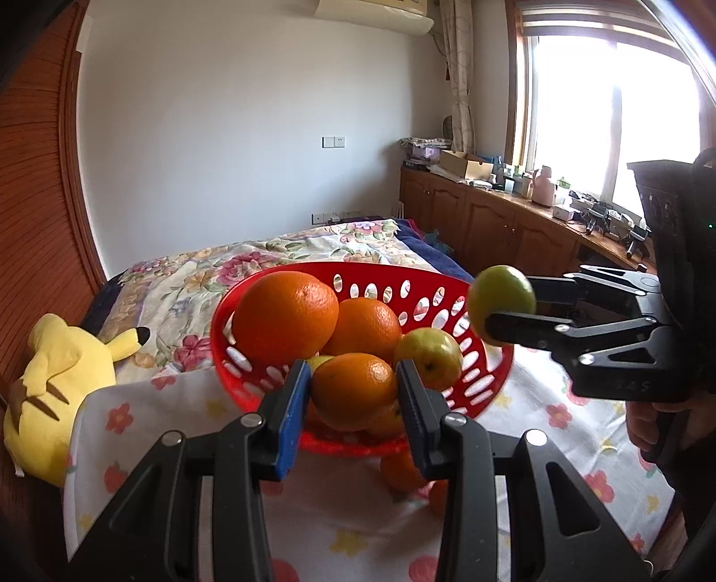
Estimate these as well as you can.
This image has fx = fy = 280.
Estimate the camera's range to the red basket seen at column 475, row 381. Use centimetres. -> 20.1
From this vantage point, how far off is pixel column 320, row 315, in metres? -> 0.217
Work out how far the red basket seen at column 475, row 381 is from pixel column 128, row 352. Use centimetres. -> 74.4
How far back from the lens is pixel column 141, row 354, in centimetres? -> 58.8
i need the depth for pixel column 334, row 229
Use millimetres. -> 1340
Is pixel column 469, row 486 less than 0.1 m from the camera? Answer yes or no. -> Yes
